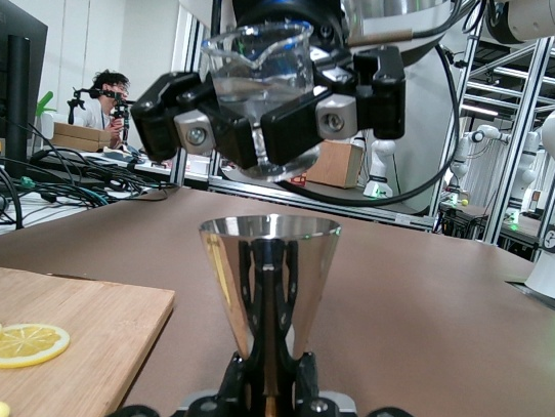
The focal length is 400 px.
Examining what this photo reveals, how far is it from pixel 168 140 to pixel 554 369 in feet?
1.666

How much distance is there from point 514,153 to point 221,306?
1.341 meters

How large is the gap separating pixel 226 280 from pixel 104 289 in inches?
13.65

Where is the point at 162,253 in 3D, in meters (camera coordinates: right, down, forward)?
(-0.182, 0.072, 0.637)

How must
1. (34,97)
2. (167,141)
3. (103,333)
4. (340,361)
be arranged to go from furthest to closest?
(34,97) → (340,361) → (103,333) → (167,141)

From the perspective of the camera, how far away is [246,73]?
7.51 inches

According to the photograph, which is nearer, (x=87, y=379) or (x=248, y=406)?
(x=248, y=406)

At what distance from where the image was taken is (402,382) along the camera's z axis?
36.3 cm

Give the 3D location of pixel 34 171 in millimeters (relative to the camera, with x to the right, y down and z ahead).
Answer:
(-562, -84, 948)

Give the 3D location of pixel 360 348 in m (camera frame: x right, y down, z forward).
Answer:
(0.091, 0.152, 0.420)

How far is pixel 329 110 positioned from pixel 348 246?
30.88 inches

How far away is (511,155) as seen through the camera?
55.08 inches

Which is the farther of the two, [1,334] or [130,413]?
[1,334]

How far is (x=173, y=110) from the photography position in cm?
21.9

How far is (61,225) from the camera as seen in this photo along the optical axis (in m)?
0.692

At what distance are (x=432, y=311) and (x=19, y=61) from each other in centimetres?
99.3

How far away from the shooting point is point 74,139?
2.349m

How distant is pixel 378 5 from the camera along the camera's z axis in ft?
0.833

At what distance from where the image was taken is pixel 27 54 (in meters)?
0.929

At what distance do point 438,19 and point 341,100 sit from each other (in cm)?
12.1

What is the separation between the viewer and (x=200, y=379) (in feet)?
1.043

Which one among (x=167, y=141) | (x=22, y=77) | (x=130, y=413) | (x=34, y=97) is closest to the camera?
(x=130, y=413)

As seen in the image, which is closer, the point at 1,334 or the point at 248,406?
the point at 248,406
